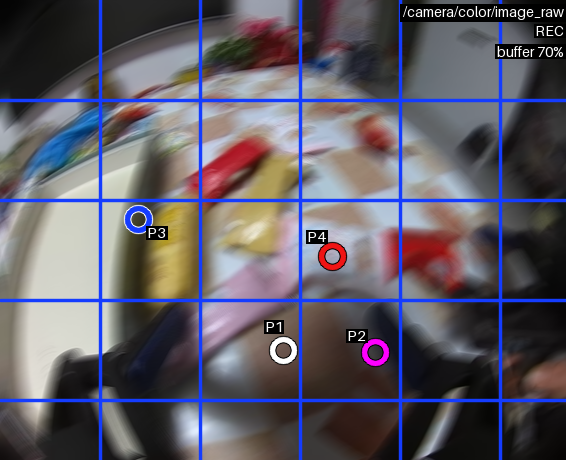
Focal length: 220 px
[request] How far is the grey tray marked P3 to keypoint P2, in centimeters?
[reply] about 18.6 cm
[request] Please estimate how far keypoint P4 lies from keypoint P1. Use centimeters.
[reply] about 6.1 cm
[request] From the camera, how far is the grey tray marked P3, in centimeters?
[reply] about 13.6 cm
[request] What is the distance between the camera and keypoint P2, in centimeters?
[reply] about 11.3 cm
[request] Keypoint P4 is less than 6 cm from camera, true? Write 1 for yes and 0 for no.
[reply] 0
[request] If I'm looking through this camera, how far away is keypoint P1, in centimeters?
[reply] about 11.4 cm
